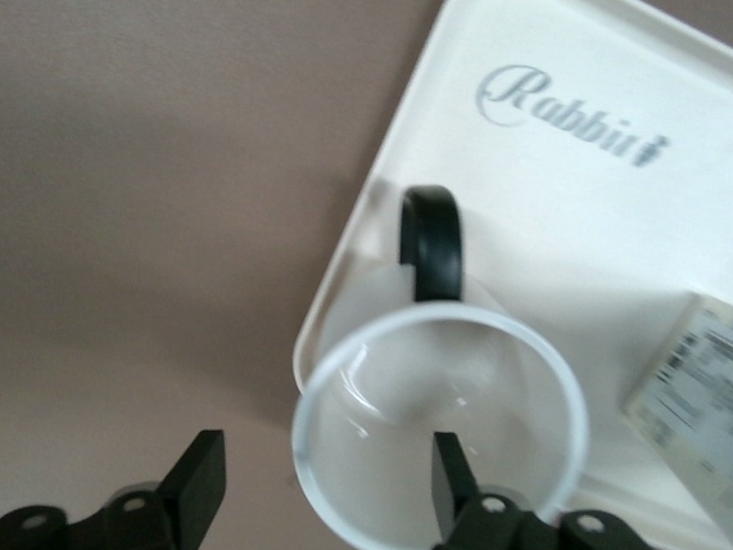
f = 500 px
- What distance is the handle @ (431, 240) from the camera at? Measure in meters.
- Depth: 0.157 meters.
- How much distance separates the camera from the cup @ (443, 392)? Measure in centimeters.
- It's roughly 24.8 centimeters from the lens.
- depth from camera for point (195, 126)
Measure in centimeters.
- Its depth is about 21.9 centimeters.
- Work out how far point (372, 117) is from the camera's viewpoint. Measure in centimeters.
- Point (372, 117) sits about 22.0 centimeters away.
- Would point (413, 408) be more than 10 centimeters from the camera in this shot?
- yes
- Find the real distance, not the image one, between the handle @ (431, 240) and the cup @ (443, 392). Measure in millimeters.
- ~116 millimeters
